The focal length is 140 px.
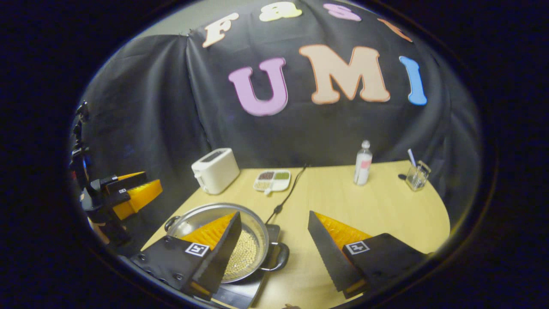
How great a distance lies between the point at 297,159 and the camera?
28.18 inches

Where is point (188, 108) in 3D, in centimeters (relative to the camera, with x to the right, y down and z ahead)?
(-48.9, -31.9, 62.6)

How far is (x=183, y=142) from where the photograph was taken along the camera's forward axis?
594mm

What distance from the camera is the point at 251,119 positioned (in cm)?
66.0

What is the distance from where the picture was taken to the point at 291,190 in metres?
0.547

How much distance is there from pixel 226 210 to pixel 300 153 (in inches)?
19.03

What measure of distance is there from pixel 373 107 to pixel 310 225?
63.7 cm

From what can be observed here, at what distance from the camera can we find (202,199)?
54.3 centimetres

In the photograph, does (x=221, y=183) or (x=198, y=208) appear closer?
(x=198, y=208)

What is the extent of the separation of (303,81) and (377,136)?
0.460 meters

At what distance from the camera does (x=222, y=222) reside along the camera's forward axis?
116mm

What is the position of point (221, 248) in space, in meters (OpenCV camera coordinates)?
(-0.040, 0.076, 0.076)

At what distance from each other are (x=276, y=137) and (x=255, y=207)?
0.390m

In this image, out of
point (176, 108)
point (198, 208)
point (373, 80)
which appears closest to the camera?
point (198, 208)

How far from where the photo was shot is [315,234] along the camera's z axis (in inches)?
4.54

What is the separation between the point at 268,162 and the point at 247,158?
123 mm

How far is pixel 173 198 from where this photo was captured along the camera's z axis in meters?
0.540

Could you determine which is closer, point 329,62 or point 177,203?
point 329,62

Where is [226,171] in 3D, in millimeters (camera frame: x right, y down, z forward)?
(-224, 70, 612)

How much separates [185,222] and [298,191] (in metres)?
0.425

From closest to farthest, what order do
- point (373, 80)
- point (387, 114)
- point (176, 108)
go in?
point (373, 80) < point (387, 114) < point (176, 108)

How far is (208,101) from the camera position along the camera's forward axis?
25.68 inches

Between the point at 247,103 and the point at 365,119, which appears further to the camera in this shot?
the point at 247,103
